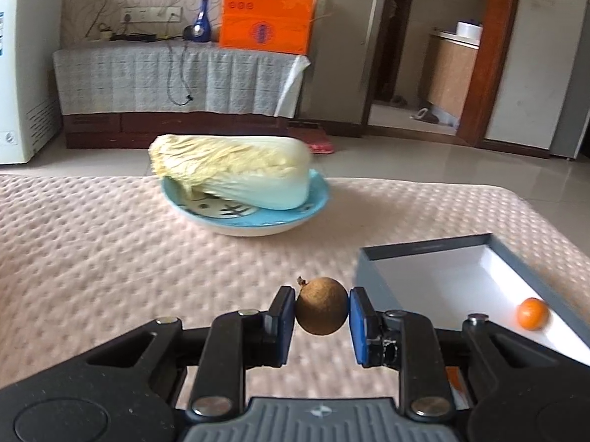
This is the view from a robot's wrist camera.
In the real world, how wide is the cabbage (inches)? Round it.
It measures about 3 inches.
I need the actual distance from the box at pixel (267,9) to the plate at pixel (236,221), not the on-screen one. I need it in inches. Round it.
Estimated: 55 inches.
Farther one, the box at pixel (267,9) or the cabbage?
The box, by depth.
